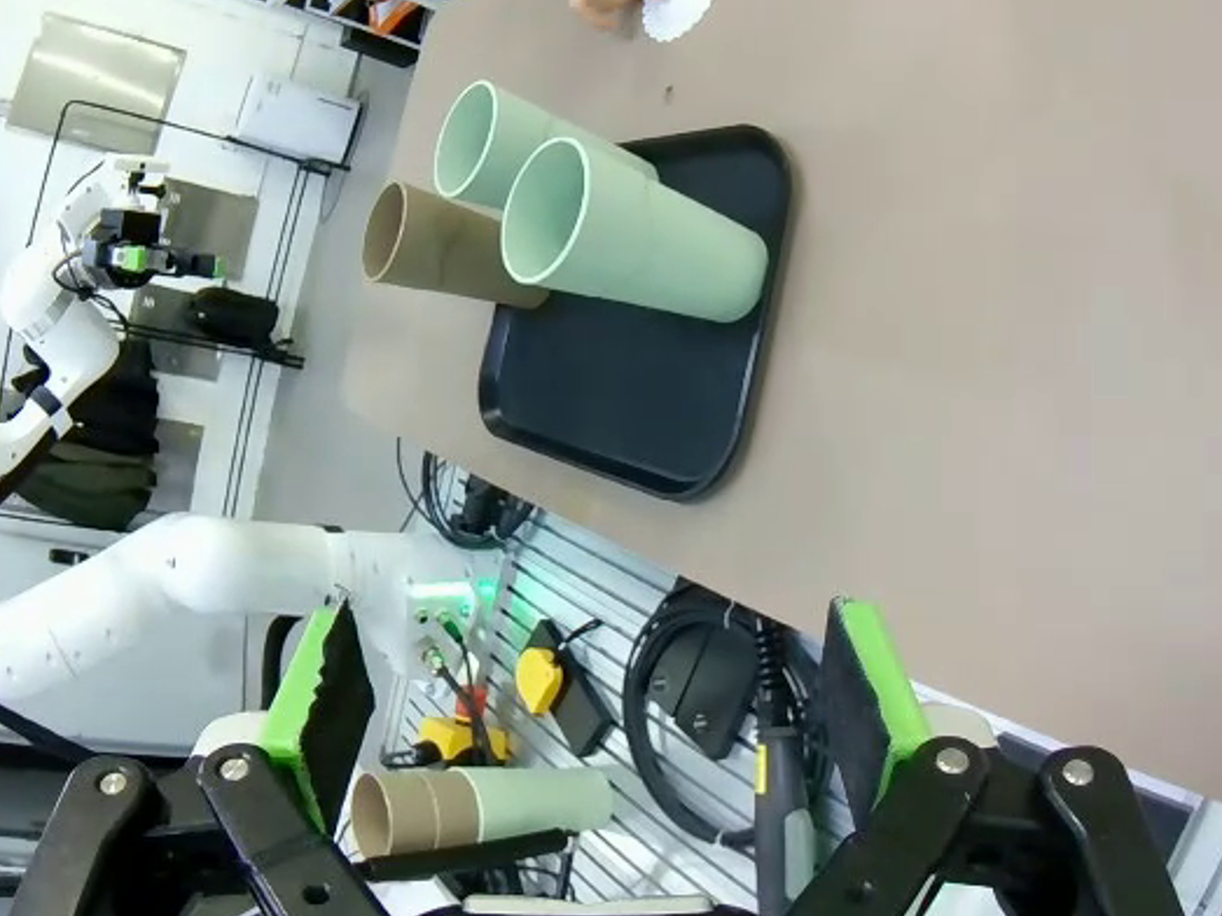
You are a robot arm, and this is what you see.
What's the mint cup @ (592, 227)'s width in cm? 7.2
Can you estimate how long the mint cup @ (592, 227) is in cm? 17.0
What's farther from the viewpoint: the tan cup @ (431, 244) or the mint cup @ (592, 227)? tan cup
